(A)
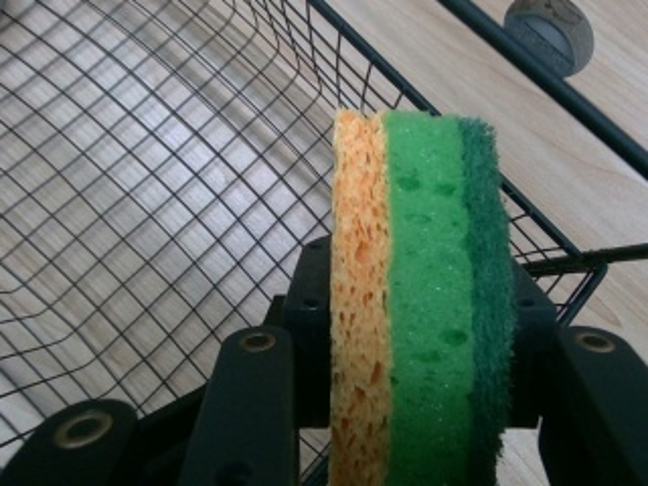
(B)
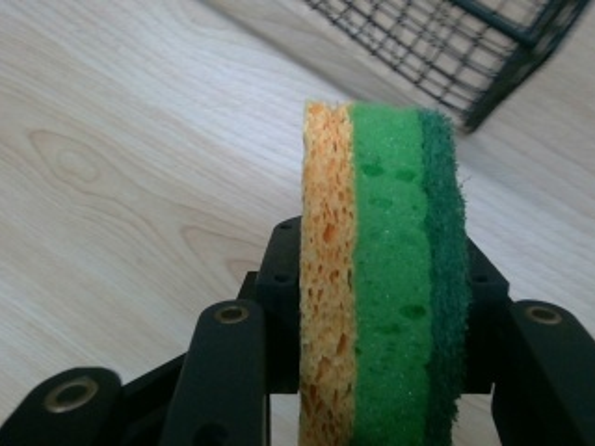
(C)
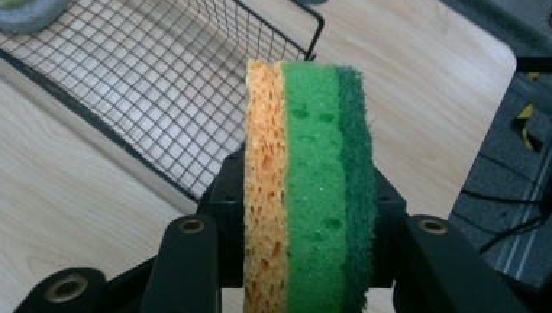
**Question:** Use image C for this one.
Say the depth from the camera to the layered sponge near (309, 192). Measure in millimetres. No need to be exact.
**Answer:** About 63 mm from the camera.

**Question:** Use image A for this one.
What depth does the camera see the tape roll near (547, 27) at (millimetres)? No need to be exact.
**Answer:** Around 230 mm.

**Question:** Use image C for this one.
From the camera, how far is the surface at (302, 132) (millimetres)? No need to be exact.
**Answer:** It's roughly 66 mm from the lens.

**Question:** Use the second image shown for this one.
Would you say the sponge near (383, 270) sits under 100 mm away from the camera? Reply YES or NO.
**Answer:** YES

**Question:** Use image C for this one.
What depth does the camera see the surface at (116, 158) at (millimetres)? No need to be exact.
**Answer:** Maybe 277 mm.

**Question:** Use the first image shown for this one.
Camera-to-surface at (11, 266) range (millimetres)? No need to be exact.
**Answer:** Depth: 182 mm.

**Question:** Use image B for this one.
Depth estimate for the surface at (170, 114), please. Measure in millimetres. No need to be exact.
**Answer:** It's roughly 210 mm from the lens.

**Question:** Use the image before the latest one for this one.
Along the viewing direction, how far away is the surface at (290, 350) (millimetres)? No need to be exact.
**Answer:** 77 mm or so.

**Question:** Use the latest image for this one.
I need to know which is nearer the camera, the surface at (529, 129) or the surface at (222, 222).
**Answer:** Should be the surface at (222, 222).

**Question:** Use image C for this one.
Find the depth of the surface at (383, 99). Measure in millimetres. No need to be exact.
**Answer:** The camera is 333 mm from the surface at (383, 99).

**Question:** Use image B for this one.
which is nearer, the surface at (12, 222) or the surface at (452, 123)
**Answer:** Going with the surface at (452, 123).

